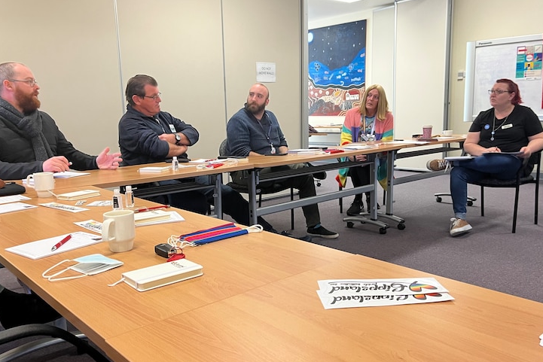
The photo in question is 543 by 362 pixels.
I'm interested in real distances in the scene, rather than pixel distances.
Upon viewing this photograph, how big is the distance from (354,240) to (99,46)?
2.73 meters

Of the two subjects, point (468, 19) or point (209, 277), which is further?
point (468, 19)

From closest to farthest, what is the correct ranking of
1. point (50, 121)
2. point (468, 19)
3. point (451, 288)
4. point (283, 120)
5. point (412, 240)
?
point (451, 288) → point (50, 121) → point (412, 240) → point (283, 120) → point (468, 19)

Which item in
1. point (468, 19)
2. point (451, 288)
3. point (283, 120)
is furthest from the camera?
point (468, 19)

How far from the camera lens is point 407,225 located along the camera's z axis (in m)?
4.15

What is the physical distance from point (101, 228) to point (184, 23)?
3486mm

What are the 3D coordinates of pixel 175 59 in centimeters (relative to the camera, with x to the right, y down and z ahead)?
(-93, -117, 448)

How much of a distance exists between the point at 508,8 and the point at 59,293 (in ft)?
23.6

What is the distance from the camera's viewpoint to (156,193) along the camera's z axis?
2674 mm

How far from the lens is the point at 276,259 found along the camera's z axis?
1177mm

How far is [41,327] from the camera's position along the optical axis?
0.92 m

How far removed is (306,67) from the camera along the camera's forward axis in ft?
18.2

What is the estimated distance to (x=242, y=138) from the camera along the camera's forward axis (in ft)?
12.4

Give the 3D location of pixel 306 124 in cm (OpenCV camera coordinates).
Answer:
(42, -69, 564)

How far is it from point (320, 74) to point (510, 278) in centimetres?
737

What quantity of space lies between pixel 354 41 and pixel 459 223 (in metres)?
5.62

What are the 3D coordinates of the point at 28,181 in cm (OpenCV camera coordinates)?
(-128, 0, 243)

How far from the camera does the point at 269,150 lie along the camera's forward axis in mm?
3946

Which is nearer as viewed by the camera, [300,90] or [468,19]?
[300,90]

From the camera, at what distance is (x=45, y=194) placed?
2.09 m

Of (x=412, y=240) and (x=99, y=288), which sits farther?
(x=412, y=240)

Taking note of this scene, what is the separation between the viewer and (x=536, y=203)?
4.03m

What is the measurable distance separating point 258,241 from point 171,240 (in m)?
0.25
